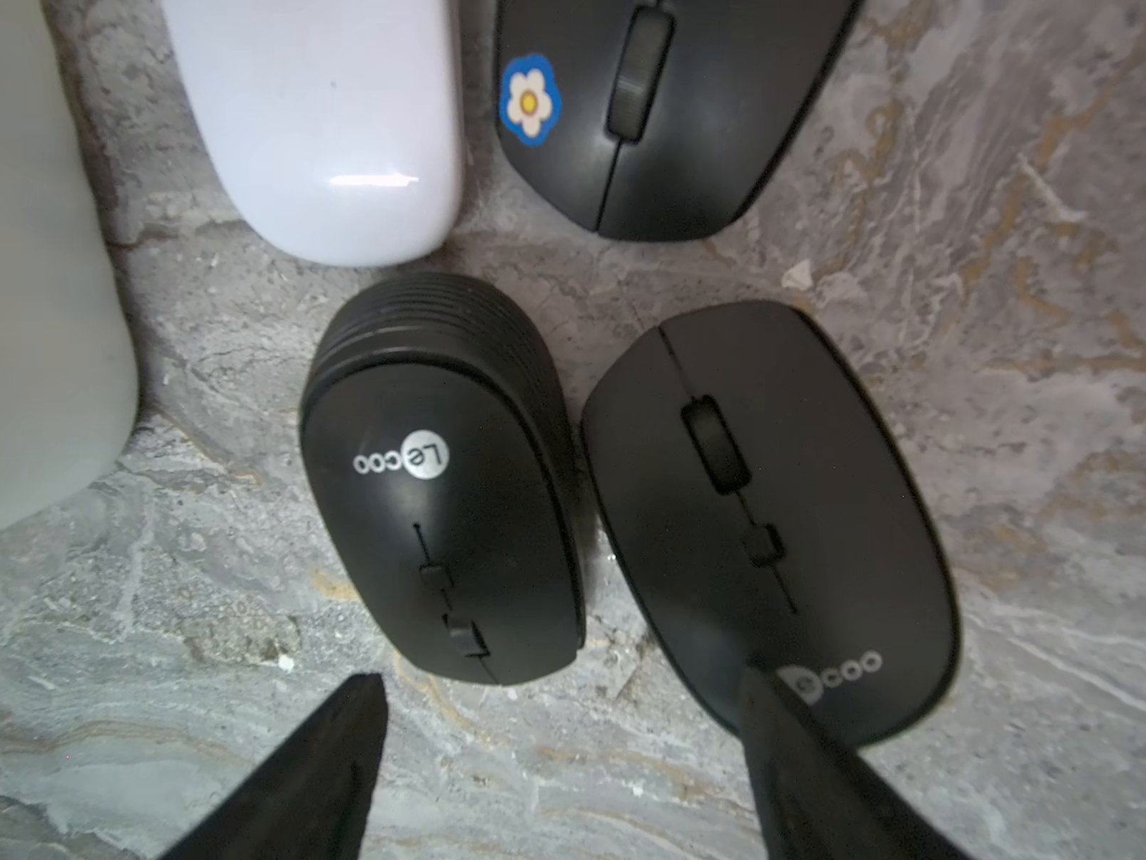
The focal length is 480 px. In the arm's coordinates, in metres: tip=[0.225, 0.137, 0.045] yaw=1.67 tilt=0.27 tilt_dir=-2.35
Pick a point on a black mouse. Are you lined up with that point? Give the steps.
Black mouse: pixel (768, 524)
Going straight down, the gripper lands at: (585, 625)
Offset right in the image ~ 0.035 m
Offset up in the image ~ 0.033 m
Image right, in the arm's axes = (cos(yaw), sin(yaw)) = (cos(1.67), sin(1.67)) = (-0.099, 0.995)
Image up, in the arm's axes = (-sin(yaw), cos(yaw)) = (-0.995, -0.099)
Move = offset right * image right + offset up * image up = 0.035 * (-0.099, 0.995) + 0.033 * (-0.995, -0.099) = (-0.036, 0.032) m
Goal = tip + move = (0.225, 0.137) + (-0.036, 0.032) = (0.189, 0.169) m
Distance to move = sqrt((-0.036)**2 + 0.032**2) = 0.048 m
Lined up (within 0.02 m)? 0.048 >= 0.02, so no
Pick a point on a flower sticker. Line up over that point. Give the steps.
Flower sticker: pixel (529, 102)
Going straight down, the gripper lands at: (585, 625)
Offset right in the image ~ -0.011 m
Offset up in the image ~ 0.104 m
Image right, in the arm's axes = (cos(yaw), sin(yaw)) = (cos(1.67), sin(1.67)) = (-0.099, 0.995)
Image up, in the arm's axes = (-sin(yaw), cos(yaw)) = (-0.995, -0.099)
Move = offset right * image right + offset up * image up = -0.011 * (-0.099, 0.995) + 0.104 * (-0.995, -0.099) = (-0.102, -0.021) m
Goal = tip + move = (0.225, 0.137) + (-0.102, -0.021) = (0.123, 0.116) m
Distance to move = sqrt((-0.102)**2 + (-0.021)**2) = 0.104 m
Already lined up (within 0.02 m)? 0.104 >= 0.02, so no
